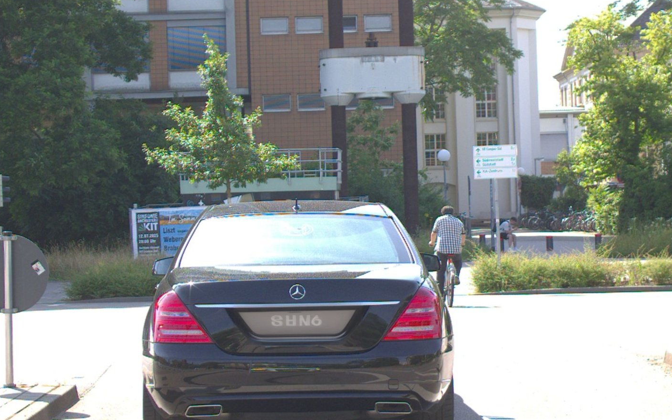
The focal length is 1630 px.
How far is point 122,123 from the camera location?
169 ft

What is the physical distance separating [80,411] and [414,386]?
13.4ft

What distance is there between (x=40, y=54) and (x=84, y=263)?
7403 mm

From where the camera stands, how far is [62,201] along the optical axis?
2304 inches

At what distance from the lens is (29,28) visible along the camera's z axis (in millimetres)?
51397

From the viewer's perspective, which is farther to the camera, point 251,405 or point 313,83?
point 313,83

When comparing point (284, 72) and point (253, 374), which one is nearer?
point (253, 374)

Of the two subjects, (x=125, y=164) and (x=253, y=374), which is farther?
(x=125, y=164)

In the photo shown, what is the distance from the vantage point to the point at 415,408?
8.63 metres

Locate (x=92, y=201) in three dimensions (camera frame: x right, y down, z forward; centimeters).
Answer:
(-843, -28, 5640)

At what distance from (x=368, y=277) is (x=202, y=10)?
69.1 metres

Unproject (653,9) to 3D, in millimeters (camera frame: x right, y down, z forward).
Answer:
(12900, -8077, 66207)

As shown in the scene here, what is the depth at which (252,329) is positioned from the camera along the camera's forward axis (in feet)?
28.5

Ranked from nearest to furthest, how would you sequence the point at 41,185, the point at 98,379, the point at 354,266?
the point at 354,266 → the point at 98,379 → the point at 41,185

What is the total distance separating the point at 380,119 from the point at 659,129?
18168 millimetres

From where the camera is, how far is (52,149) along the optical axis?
58.2 metres

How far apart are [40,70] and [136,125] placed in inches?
305

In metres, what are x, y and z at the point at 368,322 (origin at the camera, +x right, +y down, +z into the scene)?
(0.17, 0.60, 8.67)

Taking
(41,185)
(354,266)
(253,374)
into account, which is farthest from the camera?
(41,185)

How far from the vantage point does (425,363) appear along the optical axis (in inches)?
344

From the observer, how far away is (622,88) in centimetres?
7342

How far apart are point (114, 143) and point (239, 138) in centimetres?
1319

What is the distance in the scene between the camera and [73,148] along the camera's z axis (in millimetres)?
50549
